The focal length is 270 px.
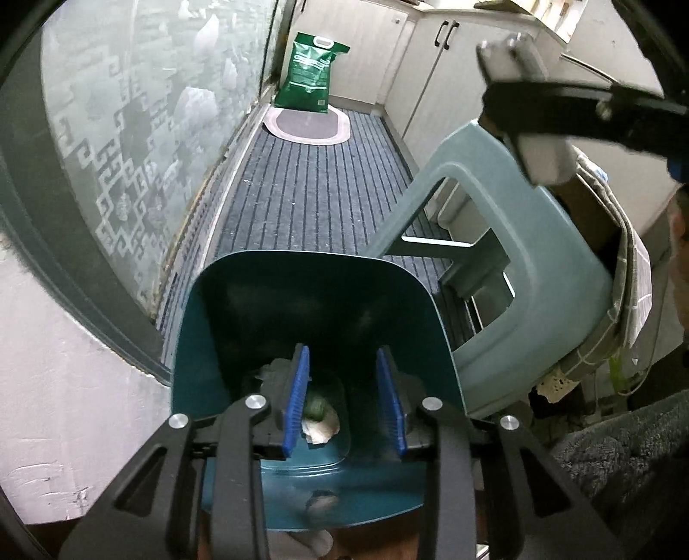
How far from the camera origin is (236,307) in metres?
0.26

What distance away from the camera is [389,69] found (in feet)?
3.35

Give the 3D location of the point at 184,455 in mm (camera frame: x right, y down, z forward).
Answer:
(-44, 47, 52)

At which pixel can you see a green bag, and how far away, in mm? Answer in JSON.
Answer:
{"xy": [312, 73], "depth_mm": 948}

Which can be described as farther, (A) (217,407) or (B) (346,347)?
(B) (346,347)

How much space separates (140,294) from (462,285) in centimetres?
65.8

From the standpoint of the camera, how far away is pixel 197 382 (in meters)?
0.20

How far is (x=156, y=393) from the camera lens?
22.2cm

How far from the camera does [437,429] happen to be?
0.215 feet

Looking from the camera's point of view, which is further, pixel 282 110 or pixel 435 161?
pixel 282 110

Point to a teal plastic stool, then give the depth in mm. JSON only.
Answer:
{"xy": [530, 241], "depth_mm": 167}

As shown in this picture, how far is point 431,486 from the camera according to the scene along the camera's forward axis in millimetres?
49

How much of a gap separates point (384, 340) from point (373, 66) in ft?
4.52

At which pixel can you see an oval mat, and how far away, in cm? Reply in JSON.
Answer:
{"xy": [306, 125], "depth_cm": 98.8}

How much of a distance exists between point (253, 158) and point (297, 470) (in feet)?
2.81

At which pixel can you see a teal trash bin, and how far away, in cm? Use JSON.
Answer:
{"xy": [310, 276], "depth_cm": 26.0}

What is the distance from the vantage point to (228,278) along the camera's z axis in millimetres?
226

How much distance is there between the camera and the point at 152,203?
0.26m

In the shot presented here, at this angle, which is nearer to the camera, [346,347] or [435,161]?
[435,161]

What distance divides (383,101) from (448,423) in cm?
155.7

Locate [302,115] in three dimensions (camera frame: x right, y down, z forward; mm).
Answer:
(-182, -790, 1042)
